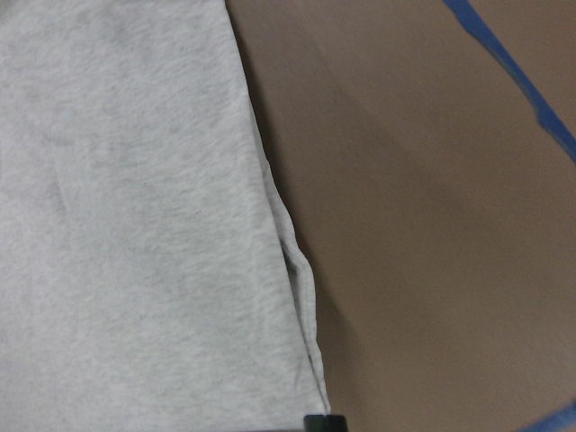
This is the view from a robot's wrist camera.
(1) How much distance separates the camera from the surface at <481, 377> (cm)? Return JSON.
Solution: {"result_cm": 24.7}
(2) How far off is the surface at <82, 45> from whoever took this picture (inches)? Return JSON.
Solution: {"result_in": 9.5}
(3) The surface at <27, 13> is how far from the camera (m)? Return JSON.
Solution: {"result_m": 0.244}
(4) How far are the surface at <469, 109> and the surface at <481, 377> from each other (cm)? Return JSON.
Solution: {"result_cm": 15.6}
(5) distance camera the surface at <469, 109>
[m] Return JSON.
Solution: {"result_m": 0.225}
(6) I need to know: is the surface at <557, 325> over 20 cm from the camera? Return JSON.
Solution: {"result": true}
